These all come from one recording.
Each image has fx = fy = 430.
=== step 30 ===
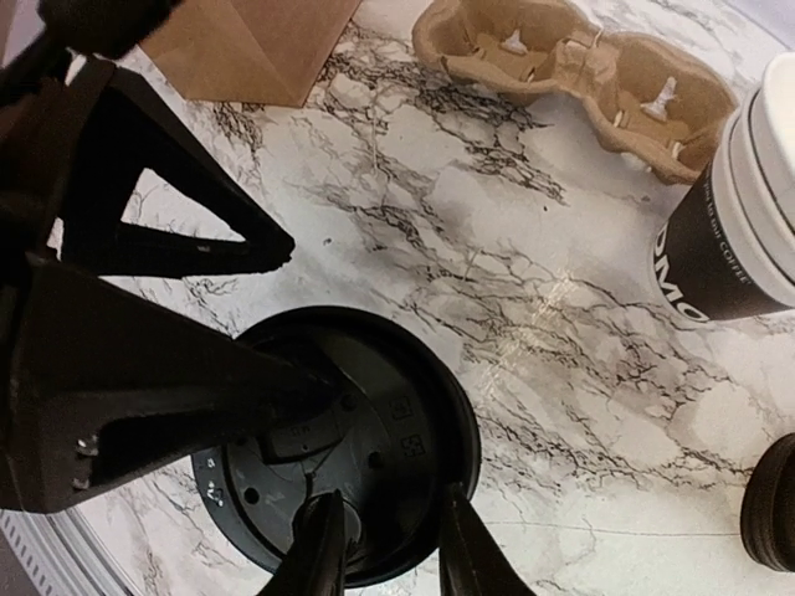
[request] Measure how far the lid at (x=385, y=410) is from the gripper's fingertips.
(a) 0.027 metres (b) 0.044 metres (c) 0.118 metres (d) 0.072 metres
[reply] (a)
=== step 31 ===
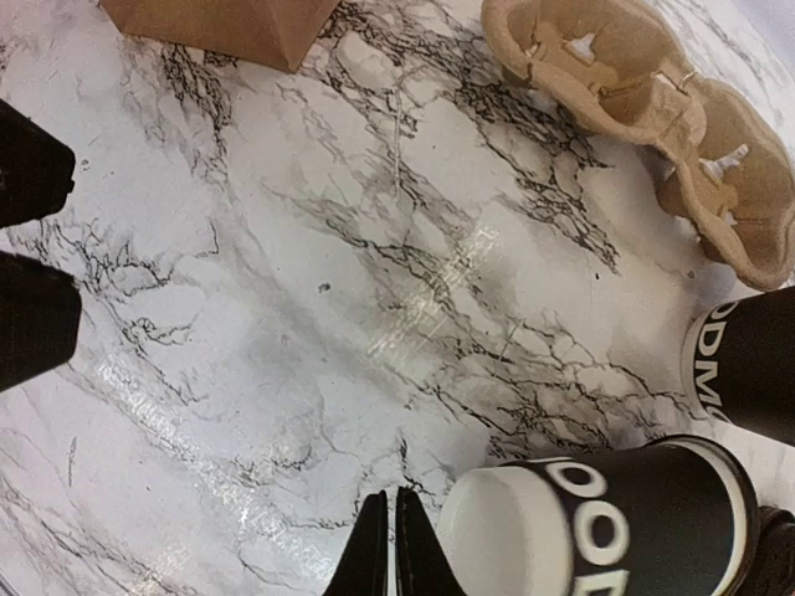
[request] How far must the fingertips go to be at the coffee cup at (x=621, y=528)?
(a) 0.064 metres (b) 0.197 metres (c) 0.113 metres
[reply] (a)
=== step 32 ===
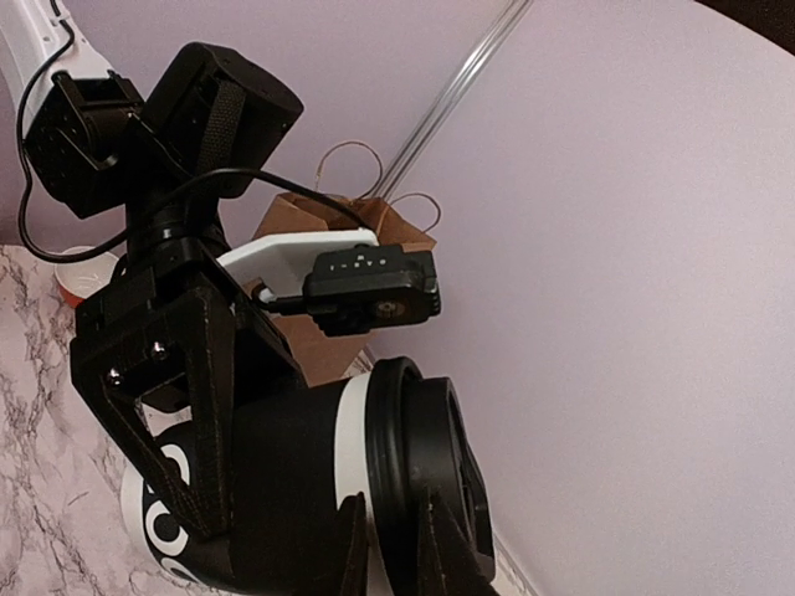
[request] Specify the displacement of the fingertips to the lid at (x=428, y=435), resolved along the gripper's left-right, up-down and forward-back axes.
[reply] Right 0.010 metres, up 0.006 metres and forward 0.020 metres
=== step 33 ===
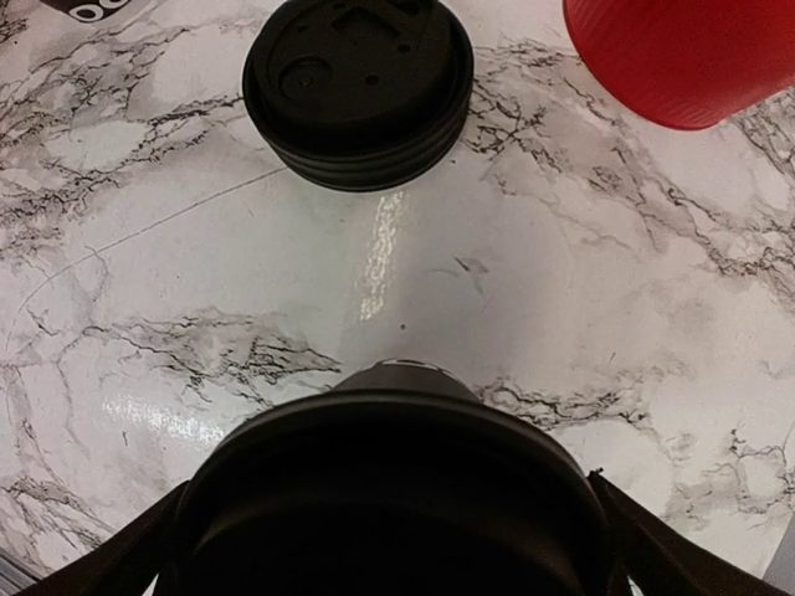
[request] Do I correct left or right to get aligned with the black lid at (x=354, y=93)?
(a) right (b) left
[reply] (b)
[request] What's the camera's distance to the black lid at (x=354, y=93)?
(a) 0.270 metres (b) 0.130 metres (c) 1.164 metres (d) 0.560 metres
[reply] (b)
